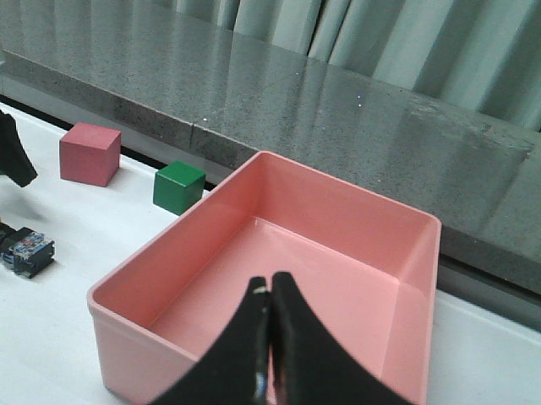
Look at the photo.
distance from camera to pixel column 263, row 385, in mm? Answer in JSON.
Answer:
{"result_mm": 66}
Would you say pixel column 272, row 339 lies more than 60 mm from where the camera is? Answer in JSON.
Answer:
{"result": true}
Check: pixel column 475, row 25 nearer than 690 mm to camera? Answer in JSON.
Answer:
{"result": false}
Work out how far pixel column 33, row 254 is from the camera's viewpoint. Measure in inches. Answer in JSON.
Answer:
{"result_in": 16.2}
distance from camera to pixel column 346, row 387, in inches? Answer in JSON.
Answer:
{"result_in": 2.5}
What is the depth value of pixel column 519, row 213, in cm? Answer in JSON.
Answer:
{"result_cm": 58.7}
